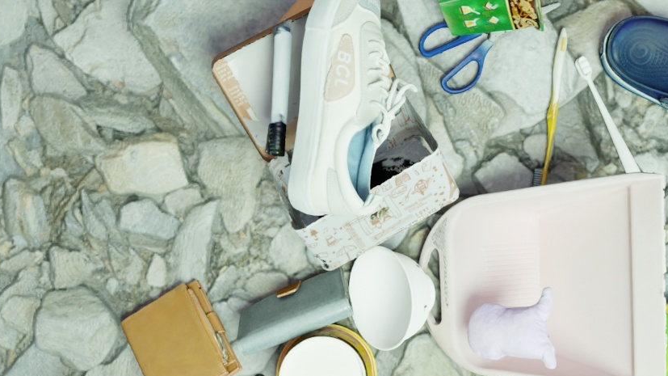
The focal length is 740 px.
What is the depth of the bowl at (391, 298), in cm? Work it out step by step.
Endpoints: (385, 247), (385, 351)
Physical size ≈ 11.9 cm
Apparent size = 351 - 247 = 104 px
Distance from the camera = focal length × physical size / apparent size = 740 × 11.9 / 104 = 84.7 cm
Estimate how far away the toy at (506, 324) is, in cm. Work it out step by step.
Endpoints: (467, 334), (549, 335)
Physical size ≈ 8.7 cm
Apparent size = √((549 - 467)² + (335 - 334)²) = 82 px
Distance from the camera = focal length × physical size / apparent size = 740 × 8.7 / 82 = 78.5 cm
